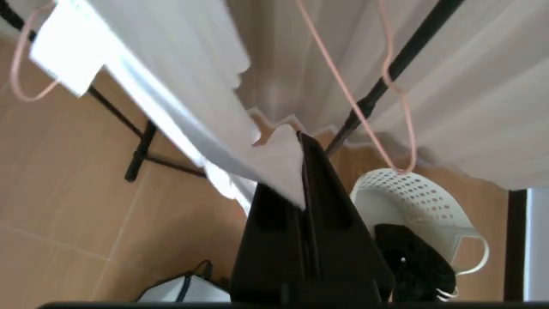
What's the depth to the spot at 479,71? From where the picture was taken, the spot at 479,71 is about 70.0 centimeters away.
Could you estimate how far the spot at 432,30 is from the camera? The distance from the camera to the spot at 432,30 is 29.1 centimeters.
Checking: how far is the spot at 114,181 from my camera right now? Along the camera's viewing axis, the spot at 114,181 is 127.6 centimeters out.
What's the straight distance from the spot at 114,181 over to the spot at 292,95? The distance of the spot at 114,181 from the spot at 292,95 is about 89.8 centimeters.
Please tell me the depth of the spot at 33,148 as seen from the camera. Looking through the camera, the spot at 33,148 is about 129.7 centimeters away.
